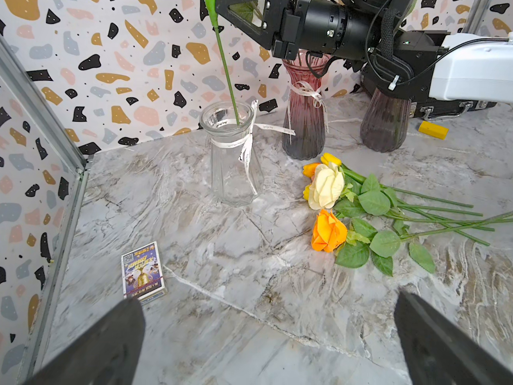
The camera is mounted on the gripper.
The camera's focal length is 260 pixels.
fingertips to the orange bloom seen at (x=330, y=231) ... 36.5 centimeters
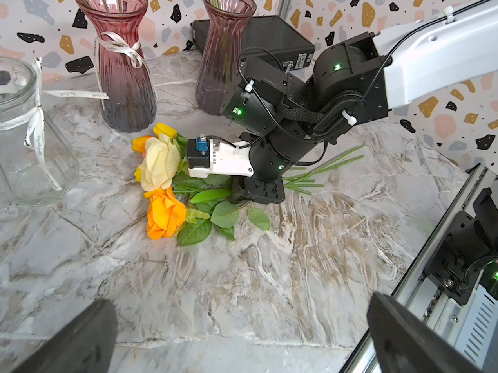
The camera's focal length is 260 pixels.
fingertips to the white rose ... 33.3 centimeters
